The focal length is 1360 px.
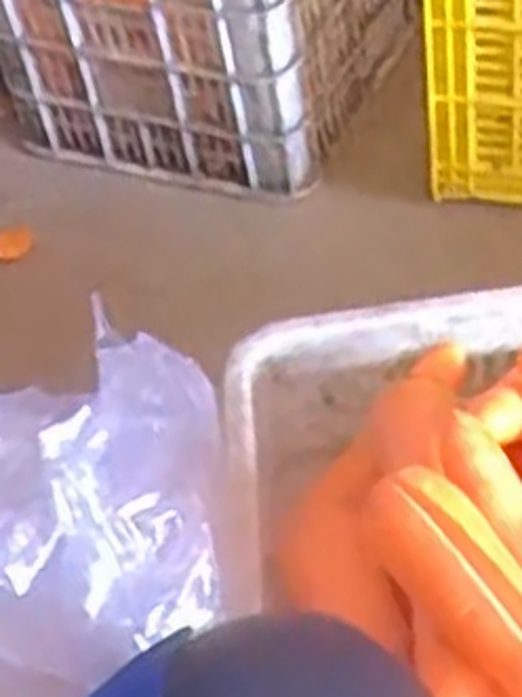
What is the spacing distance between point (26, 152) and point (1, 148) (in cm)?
3.0

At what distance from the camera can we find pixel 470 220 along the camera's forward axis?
1332 mm

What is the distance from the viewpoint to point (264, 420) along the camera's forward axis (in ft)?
2.862

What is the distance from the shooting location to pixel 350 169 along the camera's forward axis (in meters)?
1.524

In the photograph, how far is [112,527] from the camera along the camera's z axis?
0.689 m

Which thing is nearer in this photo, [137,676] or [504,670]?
[137,676]

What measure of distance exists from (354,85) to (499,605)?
0.928 m

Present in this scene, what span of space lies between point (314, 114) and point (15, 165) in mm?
333

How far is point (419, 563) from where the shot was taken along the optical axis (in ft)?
2.017

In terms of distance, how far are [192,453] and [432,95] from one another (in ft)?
2.014

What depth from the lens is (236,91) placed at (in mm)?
1293

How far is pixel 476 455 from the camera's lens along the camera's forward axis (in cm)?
65.4

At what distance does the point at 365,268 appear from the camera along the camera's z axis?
54.71 inches

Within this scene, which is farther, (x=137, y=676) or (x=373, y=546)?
(x=373, y=546)

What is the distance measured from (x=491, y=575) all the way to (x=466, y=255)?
2.590ft

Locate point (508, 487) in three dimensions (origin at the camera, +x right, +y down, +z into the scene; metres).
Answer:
(0.118, 0.067, 0.647)

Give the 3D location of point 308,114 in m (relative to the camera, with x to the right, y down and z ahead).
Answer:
(0.046, -0.227, 1.314)

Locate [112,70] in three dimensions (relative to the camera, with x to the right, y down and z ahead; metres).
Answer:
(-0.143, -0.270, 1.334)

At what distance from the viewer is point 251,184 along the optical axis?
1.367 m

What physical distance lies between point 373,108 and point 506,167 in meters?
0.260
